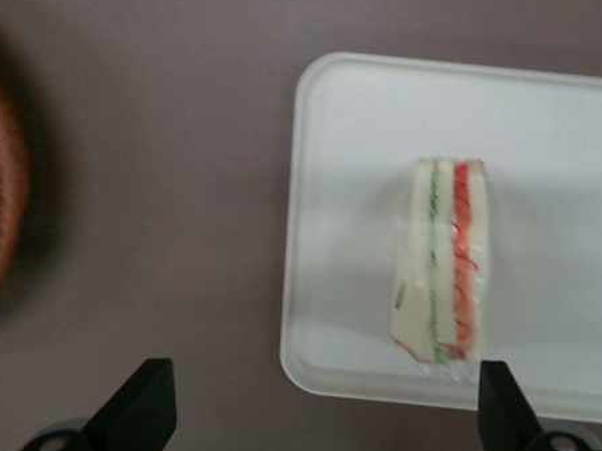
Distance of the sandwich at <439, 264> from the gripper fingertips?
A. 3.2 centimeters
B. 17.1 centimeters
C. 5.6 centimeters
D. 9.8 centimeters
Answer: B. 17.1 centimeters
